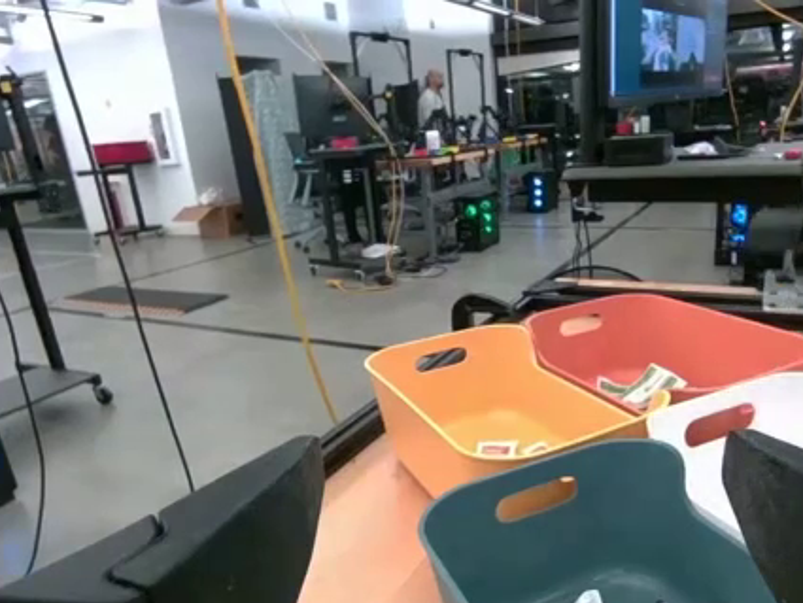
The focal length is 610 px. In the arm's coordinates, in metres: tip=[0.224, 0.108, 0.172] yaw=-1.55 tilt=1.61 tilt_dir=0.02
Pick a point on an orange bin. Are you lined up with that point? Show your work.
Orange bin: pixel (488, 397)
Spot straight below the gripper: below the picture
Offset right in the picture ~ -0.001 m
Offset up in the picture ~ 0.393 m
Picture right, in the arm's axes = (cos(yaw), sin(yaw)) = (cos(-1.55), sin(-1.55)) = (0.021, -1.000)
Picture up, in the arm's axes = (-sin(yaw), cos(yaw)) = (1.000, 0.021)
Move = offset right * picture right + offset up * picture up = -0.001 * (0.021, -1.000) + 0.393 * (1.000, 0.021) = (0.393, 0.009) m
Goal = tip + move = (0.224, 0.108) + (0.393, 0.009) = (0.617, 0.117) m
Distance to move = sqrt(0.393**2 + 0.009**2) = 0.393 m
Lined up (within 0.02 m)? 0.393 >= 0.02, so no
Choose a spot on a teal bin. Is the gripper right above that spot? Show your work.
Teal bin: pixel (615, 537)
Spot straight below the gripper: below the picture
Offset right in the picture ~ 0.062 m
Offset up in the picture ~ 0.192 m
Picture right, in the arm's axes = (cos(yaw), sin(yaw)) = (cos(-1.55), sin(-1.55)) = (0.021, -1.000)
Picture up, in the arm's axes = (-sin(yaw), cos(yaw)) = (1.000, 0.021)
Move = offset right * picture right + offset up * picture up = 0.062 * (0.021, -1.000) + 0.192 * (1.000, 0.021) = (0.193, -0.058) m
Goal = tip + move = (0.224, 0.108) + (0.193, -0.058) = (0.417, 0.050) m
Distance to move = sqrt(0.193**2 + (-0.058)**2) = 0.202 m
Lined up (within 0.02 m)? 0.202 >= 0.02, so no
